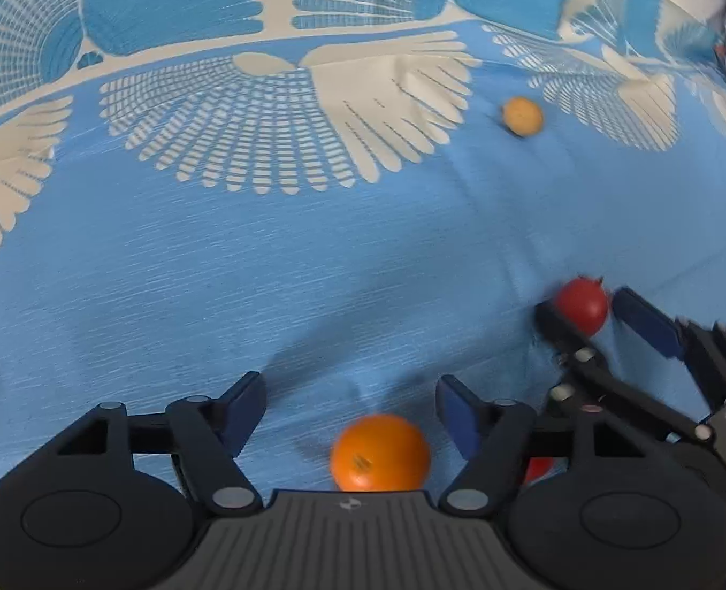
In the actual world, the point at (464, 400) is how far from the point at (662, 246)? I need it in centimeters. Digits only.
22.1
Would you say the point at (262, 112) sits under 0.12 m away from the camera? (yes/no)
No.
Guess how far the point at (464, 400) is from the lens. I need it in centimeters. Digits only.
11.5
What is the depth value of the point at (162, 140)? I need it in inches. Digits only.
7.9
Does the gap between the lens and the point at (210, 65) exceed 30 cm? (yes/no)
No.
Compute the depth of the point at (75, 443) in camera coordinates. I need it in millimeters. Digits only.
68
